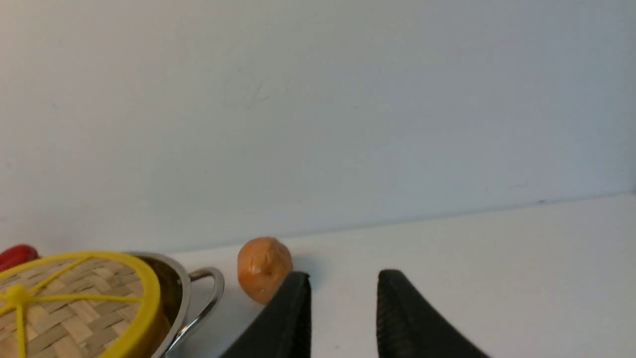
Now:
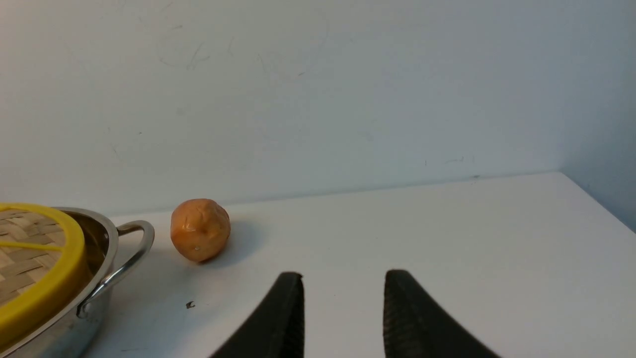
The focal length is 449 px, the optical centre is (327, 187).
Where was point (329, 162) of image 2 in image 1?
[386, 193]
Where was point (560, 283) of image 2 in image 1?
out of view
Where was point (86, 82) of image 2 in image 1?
[154, 131]
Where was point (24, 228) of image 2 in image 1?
[106, 280]
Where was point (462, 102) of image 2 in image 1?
[523, 127]
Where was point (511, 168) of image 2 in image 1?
[580, 192]
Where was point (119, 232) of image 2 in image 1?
[191, 279]
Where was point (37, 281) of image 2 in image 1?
[121, 335]
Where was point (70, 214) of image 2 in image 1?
[146, 260]
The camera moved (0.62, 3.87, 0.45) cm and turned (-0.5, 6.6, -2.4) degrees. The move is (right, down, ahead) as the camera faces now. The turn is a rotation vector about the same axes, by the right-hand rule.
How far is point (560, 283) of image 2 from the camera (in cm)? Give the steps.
Same point in image 1: out of view, so can't triangulate
Estimated depth ≈ 41.5 cm
